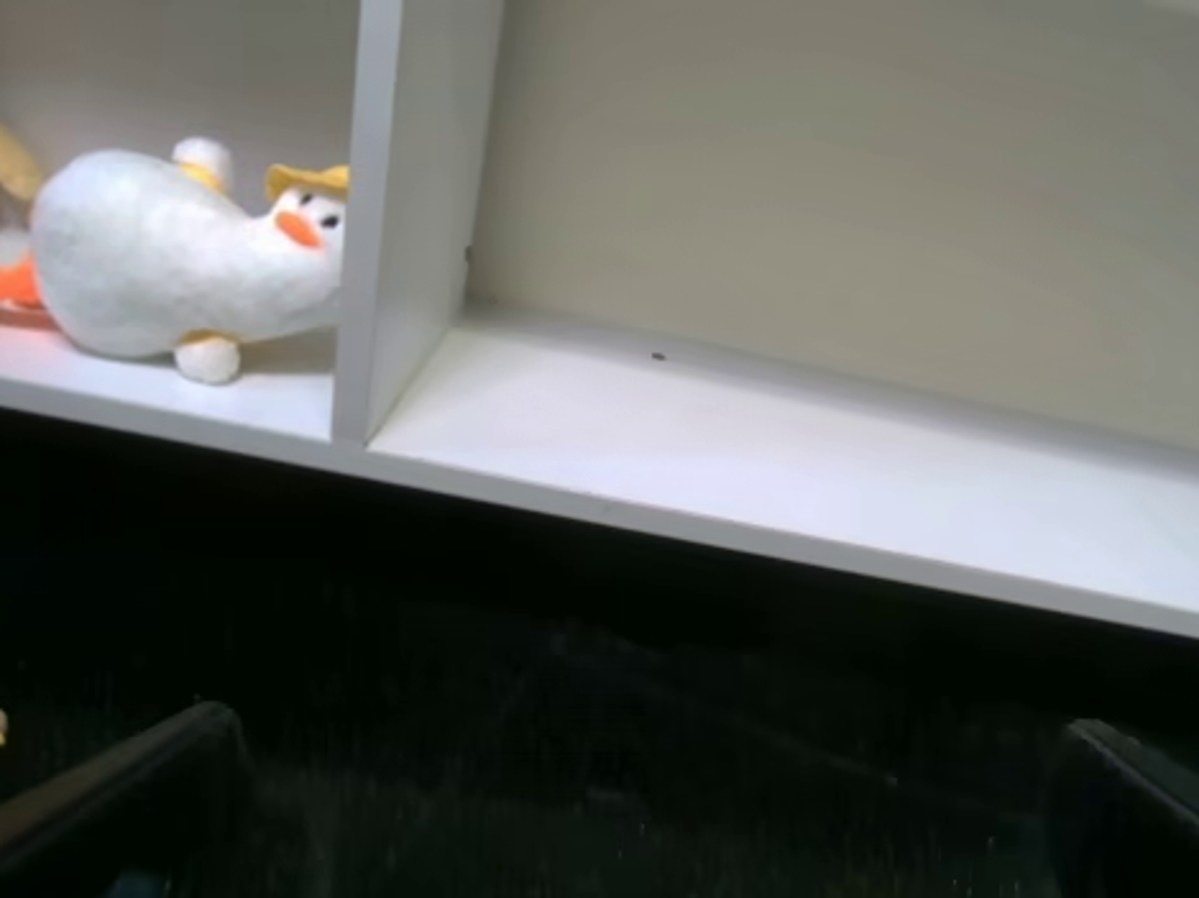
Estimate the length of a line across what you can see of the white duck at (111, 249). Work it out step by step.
Real size ~ 7.0 cm
Endpoints: (93, 348), (130, 154)
Size in the image = sqrt((130 - 93)**2 + (348 - 154)**2) = 197 px
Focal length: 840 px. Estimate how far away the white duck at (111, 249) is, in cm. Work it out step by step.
Depth = focal length * real size / size in the image = 840 * 7.0 / 197 = 29.8 cm
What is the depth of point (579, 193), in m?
0.451
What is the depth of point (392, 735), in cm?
31.5
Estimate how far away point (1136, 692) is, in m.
0.443
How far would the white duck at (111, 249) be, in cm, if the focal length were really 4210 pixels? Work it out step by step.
Depth = focal length * real size / size in the image = 4210 * 7.0 / 197 = 149.6 cm
